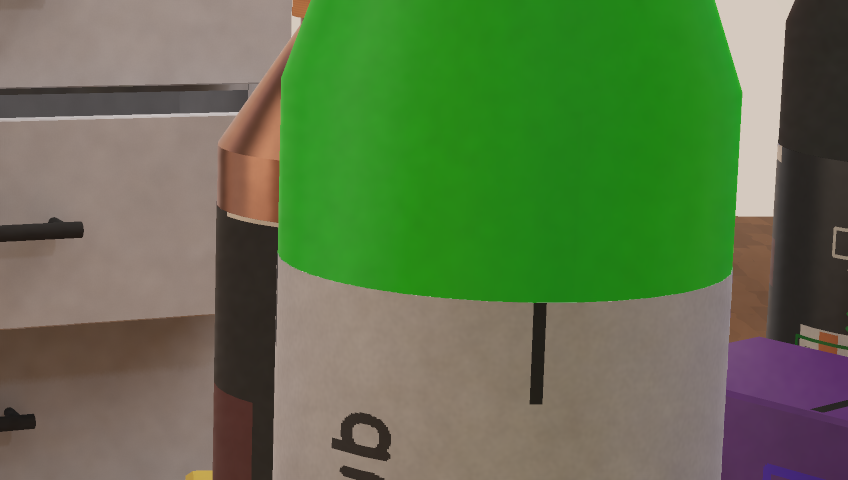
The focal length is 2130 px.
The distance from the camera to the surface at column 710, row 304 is 267 millimeters.
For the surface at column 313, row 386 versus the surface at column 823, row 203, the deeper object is the surface at column 823, row 203.
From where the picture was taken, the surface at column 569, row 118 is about 249 millimeters away.
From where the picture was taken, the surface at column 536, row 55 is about 250 millimeters away.
